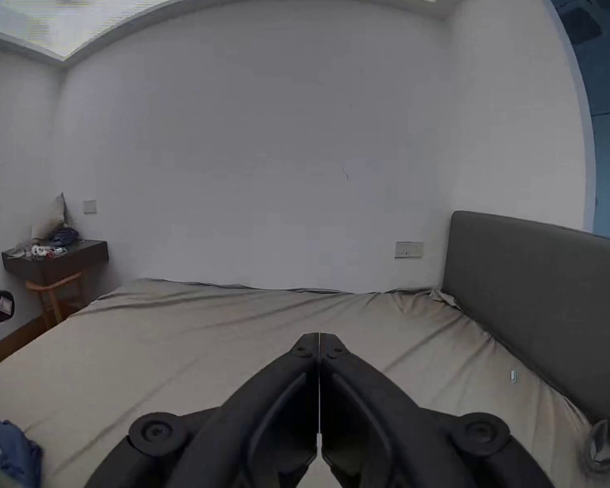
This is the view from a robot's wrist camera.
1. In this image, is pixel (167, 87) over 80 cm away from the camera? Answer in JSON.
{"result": true}
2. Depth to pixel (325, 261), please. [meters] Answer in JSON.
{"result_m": 1.27}
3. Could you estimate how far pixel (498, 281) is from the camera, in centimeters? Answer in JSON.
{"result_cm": 75}
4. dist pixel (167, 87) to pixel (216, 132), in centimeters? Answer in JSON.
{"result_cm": 51}
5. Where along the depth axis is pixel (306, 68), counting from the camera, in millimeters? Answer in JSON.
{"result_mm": 1047}
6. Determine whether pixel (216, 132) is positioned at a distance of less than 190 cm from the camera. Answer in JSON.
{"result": true}
